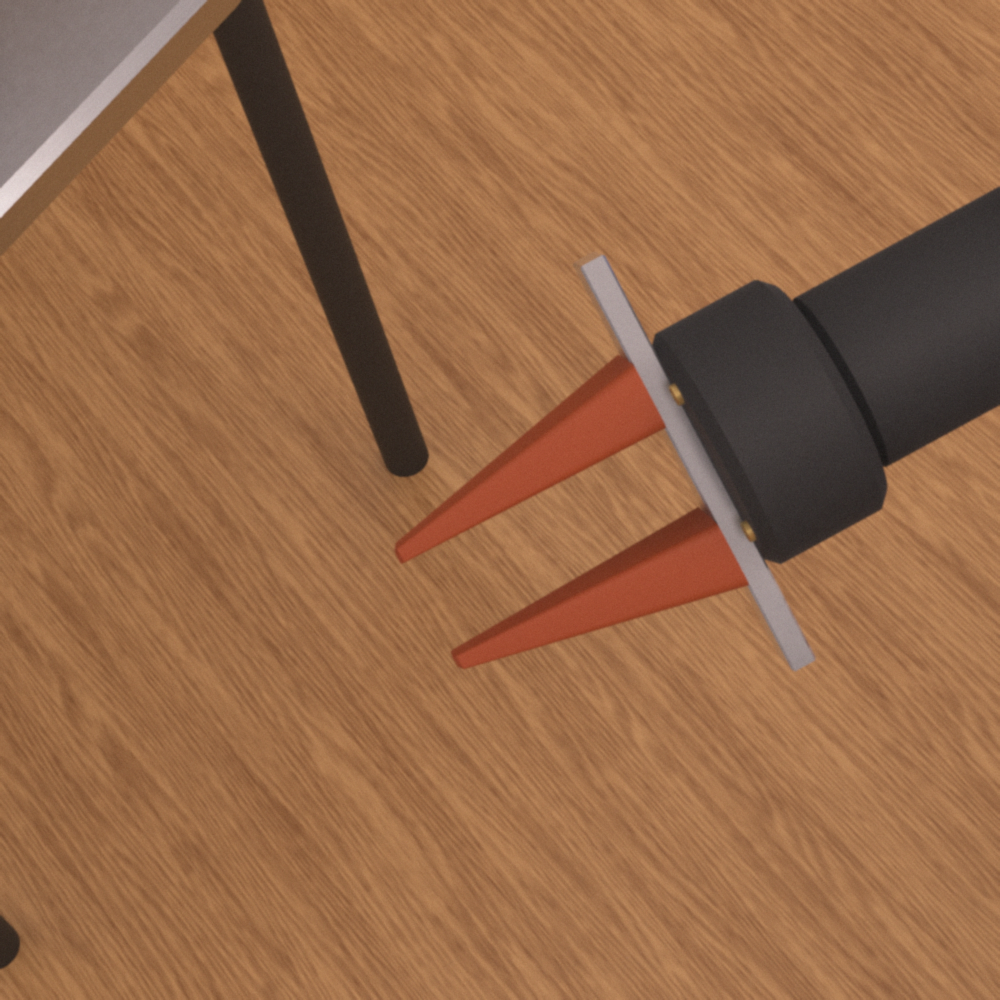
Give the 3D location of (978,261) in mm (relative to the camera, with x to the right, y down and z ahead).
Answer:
(102, -51, 521)

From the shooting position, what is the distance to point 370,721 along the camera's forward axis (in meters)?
1.418

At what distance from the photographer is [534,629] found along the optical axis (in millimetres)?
535

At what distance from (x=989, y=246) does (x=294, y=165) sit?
2.472 feet

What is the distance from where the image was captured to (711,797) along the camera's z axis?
1359mm

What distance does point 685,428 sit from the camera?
0.531 metres

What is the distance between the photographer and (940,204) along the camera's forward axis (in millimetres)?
1535

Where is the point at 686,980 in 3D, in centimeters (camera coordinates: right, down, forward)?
(10.0, 25.7, 130.8)

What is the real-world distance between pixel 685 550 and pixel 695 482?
0.015 meters

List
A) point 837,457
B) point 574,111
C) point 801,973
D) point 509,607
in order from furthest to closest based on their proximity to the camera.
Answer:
1. point 574,111
2. point 509,607
3. point 801,973
4. point 837,457

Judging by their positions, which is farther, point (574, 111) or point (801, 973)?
point (574, 111)

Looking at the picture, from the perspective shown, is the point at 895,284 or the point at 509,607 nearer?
the point at 895,284

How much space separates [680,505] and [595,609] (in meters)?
0.927

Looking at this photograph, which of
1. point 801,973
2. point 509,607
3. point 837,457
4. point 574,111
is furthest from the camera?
point 574,111

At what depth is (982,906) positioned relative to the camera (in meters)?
1.302

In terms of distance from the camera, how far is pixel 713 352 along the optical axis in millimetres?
518

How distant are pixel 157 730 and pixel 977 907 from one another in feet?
1.583

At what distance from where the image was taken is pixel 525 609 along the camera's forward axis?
54.5cm

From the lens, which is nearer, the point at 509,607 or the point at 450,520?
the point at 450,520

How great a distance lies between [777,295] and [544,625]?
8.8 cm

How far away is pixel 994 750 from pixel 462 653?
0.861 meters

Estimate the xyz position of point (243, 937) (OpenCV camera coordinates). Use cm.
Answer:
(-14.3, 24.4, 136.3)

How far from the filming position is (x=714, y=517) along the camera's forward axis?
1.752ft
